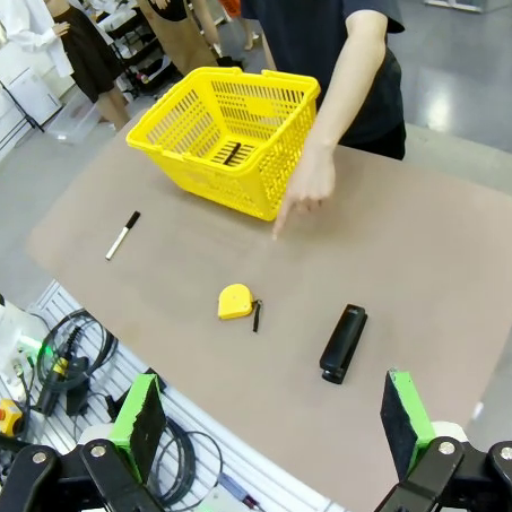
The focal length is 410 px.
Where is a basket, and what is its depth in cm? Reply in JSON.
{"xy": [226, 132], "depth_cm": 97.3}
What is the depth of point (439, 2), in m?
2.79
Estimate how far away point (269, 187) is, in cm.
72.2
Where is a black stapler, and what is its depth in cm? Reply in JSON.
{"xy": [337, 356], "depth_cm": 56.8}
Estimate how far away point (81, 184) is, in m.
1.12
